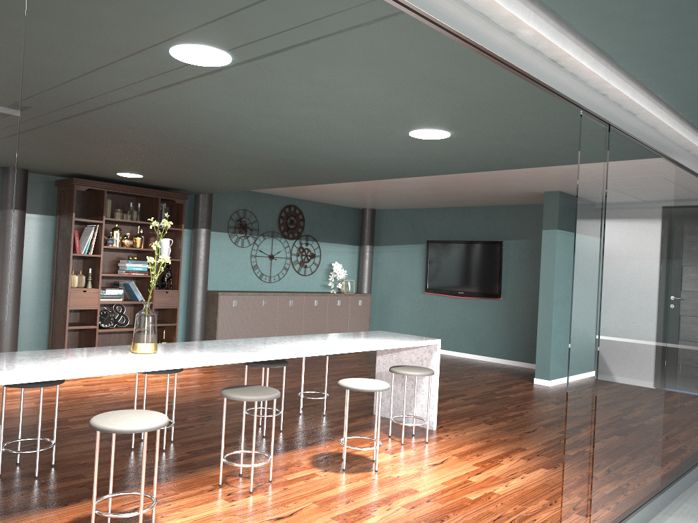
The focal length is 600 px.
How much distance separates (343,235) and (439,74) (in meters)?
7.37

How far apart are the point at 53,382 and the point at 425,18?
2764 millimetres

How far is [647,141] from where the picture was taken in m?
2.87

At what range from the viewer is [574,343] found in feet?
7.87

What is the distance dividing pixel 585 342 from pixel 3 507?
2737 mm

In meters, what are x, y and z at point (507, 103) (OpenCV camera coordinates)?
(0.76, -0.75, 2.89)

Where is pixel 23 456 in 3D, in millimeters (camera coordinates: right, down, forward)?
(-1908, 1145, 3543)

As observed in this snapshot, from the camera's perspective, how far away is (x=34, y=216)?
640 centimetres

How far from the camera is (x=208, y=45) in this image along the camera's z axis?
2322mm

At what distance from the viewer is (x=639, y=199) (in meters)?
2.88

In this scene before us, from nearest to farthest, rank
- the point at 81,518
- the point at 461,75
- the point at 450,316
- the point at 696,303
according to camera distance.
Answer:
1. the point at 461,75
2. the point at 81,518
3. the point at 696,303
4. the point at 450,316

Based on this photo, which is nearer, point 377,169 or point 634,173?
point 634,173

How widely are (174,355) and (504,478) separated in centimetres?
207

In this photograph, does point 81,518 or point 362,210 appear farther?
point 362,210

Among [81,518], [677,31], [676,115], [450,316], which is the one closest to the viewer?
[677,31]

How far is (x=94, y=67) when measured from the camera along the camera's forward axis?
8.76 ft

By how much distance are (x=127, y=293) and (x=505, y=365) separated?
16.4ft

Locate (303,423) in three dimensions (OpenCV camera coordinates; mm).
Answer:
(-347, 1244, 4624)

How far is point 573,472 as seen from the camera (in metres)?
2.43

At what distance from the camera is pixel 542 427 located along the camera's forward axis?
493 cm

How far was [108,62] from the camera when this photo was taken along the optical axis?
2.60 metres

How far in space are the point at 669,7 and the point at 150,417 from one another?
2455 mm

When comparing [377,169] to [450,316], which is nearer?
[377,169]
